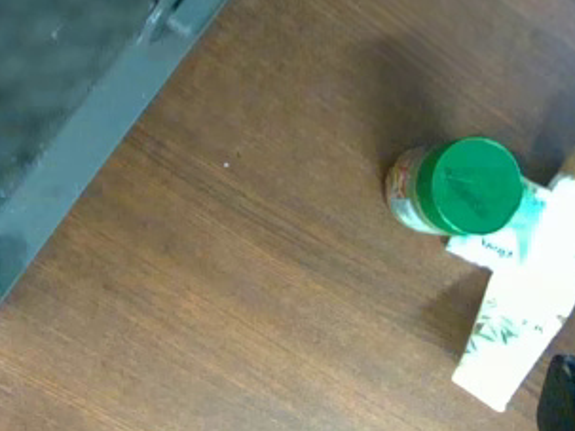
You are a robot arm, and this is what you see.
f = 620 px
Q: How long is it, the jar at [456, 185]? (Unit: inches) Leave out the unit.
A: 3.8
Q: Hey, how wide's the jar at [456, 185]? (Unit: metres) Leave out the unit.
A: 0.060
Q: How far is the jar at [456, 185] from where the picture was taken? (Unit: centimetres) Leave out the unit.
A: 40.6
